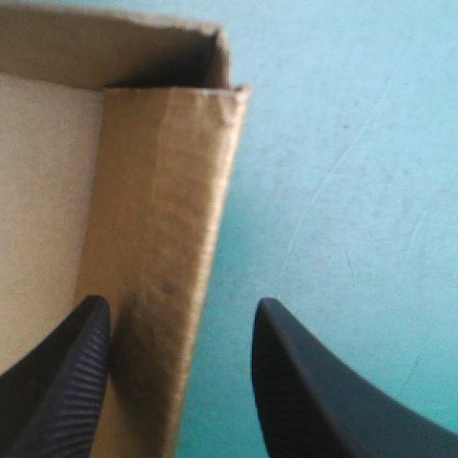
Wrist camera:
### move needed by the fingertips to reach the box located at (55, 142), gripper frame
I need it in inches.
Left 1.9 in / up 1.2 in / forward 3.2 in.

